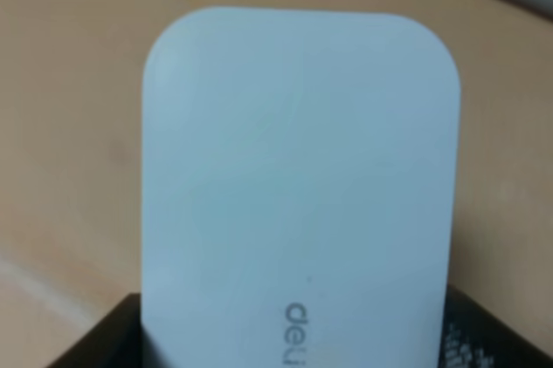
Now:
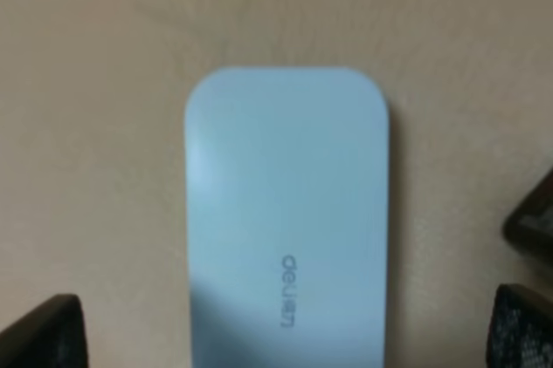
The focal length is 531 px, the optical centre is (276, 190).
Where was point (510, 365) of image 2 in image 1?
on the gripper
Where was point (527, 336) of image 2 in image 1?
on the gripper
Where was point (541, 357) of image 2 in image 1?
on the gripper
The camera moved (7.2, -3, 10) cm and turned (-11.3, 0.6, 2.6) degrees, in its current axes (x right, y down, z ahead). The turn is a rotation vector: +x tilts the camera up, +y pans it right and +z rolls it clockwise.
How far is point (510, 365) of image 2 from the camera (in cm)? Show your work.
In image 1: it moves with the camera, so can't triangulate
Depth ≈ 12.2 cm
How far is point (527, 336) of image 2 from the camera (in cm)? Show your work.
In image 1: it moves with the camera, so can't triangulate
Depth ≈ 11.4 cm
